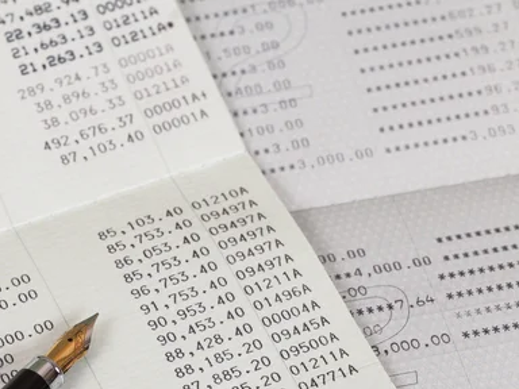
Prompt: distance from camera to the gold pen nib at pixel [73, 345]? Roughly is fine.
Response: about 0.39 m

